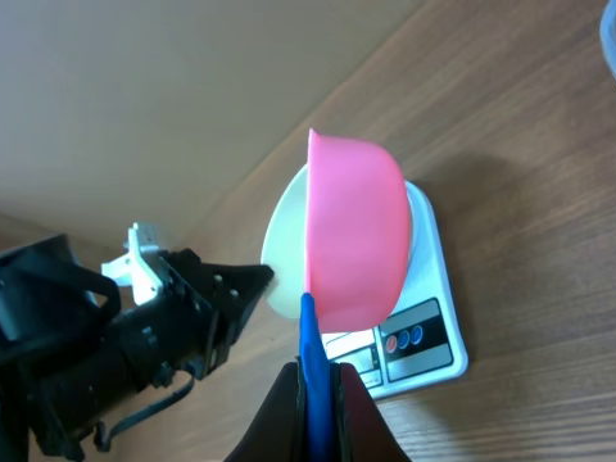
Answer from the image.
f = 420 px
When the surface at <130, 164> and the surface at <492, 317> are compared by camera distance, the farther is the surface at <130, 164>.
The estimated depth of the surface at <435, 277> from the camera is 34.6cm.
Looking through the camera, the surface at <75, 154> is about 77.8cm away.
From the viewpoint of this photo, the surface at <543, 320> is 28.6cm away.
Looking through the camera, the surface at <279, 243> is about 43.4cm away.
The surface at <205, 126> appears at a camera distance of 72.5cm.
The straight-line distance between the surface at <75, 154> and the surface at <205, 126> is 26.2cm.
